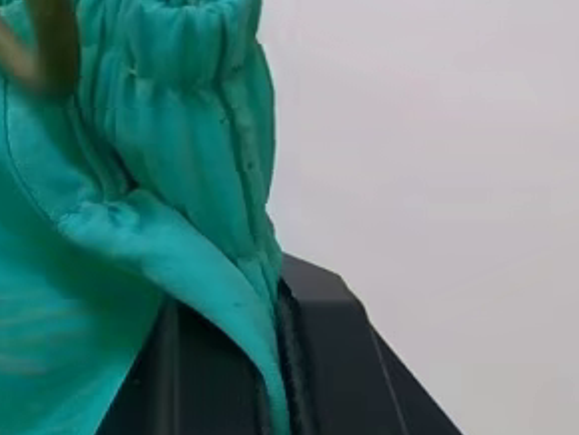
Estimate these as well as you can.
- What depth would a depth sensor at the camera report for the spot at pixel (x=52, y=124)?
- ~7.6 cm
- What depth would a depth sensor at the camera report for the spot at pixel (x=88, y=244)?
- ~7.5 cm
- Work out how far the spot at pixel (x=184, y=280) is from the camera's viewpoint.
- ~6.9 cm
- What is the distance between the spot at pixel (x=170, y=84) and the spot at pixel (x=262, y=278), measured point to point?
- ~2.0 cm
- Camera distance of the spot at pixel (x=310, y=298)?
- ~7.4 cm
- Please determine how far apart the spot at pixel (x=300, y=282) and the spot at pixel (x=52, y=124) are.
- ~2.9 cm
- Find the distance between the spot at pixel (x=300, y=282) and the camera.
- ~7.6 cm
